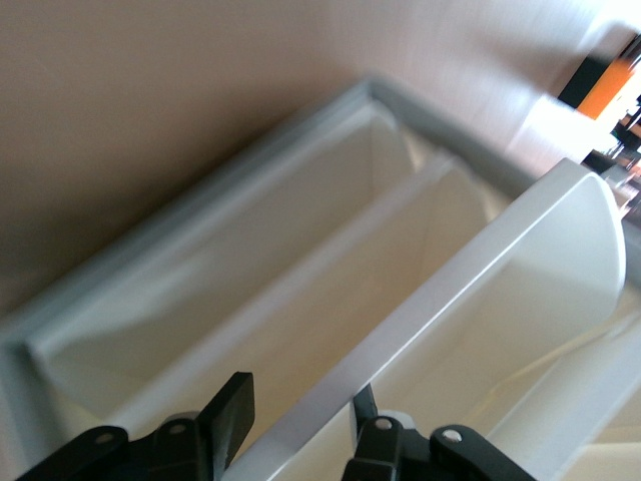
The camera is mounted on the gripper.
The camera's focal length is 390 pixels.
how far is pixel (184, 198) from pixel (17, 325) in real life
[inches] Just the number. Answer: 4.5
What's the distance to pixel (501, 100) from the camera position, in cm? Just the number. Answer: 45.2
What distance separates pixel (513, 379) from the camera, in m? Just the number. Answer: 0.295
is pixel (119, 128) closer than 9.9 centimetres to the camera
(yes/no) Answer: no
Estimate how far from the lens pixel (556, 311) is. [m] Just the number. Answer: 0.233
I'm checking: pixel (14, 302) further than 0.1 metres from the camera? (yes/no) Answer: yes
